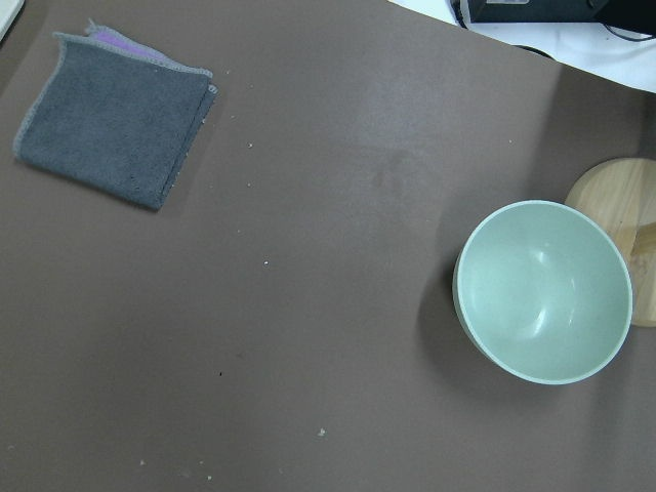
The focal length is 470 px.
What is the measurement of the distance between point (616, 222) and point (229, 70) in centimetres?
36.3

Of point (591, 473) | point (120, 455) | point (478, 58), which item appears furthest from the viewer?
point (478, 58)

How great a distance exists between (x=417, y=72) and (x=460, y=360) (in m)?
0.26

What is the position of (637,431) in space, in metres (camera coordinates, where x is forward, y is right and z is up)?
(0.389, 0.254, -0.154)

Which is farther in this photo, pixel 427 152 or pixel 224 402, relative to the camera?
pixel 427 152

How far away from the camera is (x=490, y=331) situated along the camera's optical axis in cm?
37.7

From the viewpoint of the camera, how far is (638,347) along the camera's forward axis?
0.40 m

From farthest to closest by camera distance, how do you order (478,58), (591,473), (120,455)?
(478,58), (591,473), (120,455)

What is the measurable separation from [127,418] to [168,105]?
24.9 centimetres

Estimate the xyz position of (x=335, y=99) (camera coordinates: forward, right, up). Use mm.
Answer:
(419, 6, 128)

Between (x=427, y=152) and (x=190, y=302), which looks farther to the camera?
(x=427, y=152)

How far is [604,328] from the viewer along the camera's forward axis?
0.36 meters

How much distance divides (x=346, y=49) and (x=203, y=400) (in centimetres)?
32.3

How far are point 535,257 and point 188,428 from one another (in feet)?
1.00

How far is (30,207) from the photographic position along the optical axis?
14.76 inches

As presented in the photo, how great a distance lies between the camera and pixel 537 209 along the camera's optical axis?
1.191 feet

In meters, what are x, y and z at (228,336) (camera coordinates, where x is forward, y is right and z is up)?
(0.371, -0.079, -0.072)

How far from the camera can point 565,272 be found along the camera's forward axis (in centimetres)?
38.5

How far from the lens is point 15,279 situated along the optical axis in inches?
14.30

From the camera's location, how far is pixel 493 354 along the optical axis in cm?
35.3

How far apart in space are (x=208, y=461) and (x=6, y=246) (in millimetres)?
227

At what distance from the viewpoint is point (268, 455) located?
0.36 metres

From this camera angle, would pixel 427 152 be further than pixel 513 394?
Yes
